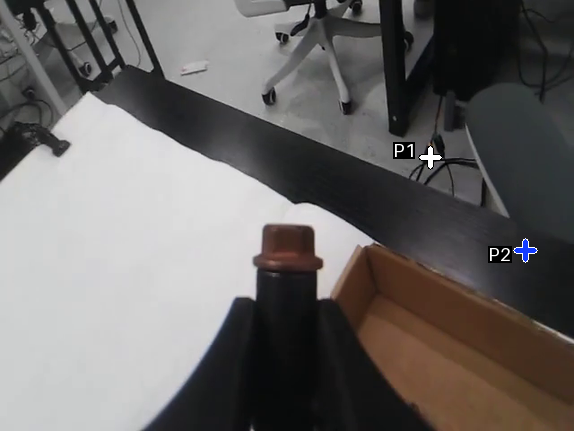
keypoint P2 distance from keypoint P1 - 103.6 cm
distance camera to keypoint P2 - 31.7 cm
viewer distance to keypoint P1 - 131.2 cm
